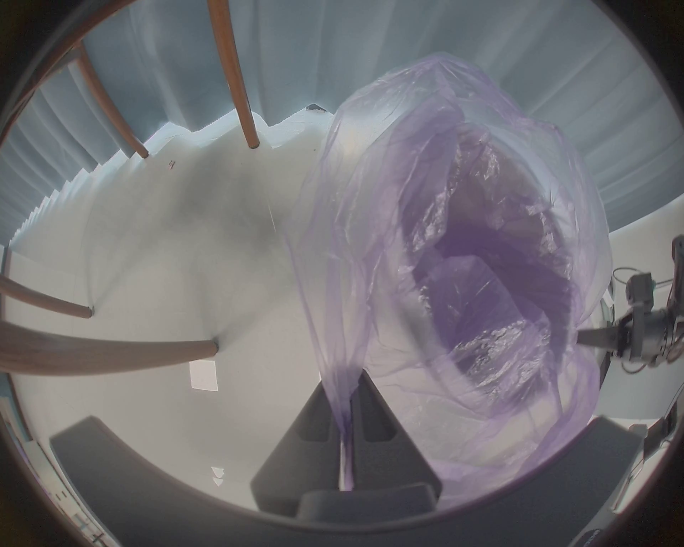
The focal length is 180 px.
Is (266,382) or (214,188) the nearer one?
(266,382)

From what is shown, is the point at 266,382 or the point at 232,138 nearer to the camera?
the point at 266,382

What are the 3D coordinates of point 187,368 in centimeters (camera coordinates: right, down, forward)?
(-27.0, 16.4, 24.0)

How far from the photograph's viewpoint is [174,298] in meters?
0.260

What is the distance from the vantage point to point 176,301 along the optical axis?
0.853 feet

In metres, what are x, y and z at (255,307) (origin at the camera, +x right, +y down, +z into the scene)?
(-0.143, 0.055, 0.285)

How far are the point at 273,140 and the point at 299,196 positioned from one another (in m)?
0.182

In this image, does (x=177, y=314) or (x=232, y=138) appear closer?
(x=177, y=314)

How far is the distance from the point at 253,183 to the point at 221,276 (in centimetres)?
19.4

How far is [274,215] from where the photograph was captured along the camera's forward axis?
1.058 ft

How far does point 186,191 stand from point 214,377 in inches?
14.74

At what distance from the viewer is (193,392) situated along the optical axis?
0.763 ft

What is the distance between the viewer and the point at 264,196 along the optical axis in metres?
0.327

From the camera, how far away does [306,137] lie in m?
0.374

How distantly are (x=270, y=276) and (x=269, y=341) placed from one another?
106mm

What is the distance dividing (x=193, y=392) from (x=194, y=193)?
1.267 feet

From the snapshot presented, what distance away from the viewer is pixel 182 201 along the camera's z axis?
296 millimetres

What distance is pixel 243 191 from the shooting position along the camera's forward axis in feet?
1.055

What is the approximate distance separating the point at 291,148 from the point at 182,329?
42.9cm

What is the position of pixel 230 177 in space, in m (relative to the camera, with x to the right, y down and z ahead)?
(-0.234, -0.204, 0.323)

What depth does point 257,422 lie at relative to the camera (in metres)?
0.243
